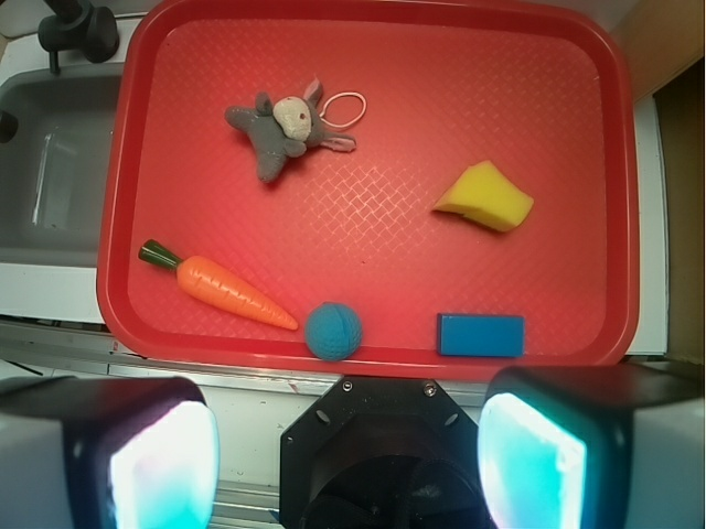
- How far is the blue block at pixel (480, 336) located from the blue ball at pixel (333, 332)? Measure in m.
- 0.110 m
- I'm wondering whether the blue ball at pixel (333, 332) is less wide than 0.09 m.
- Yes
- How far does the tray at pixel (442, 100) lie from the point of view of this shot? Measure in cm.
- 29.1 cm
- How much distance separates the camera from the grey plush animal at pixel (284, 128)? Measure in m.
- 0.263 m
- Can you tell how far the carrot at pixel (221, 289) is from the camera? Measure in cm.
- 26.8 cm
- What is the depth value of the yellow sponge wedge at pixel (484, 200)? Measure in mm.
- 263 mm
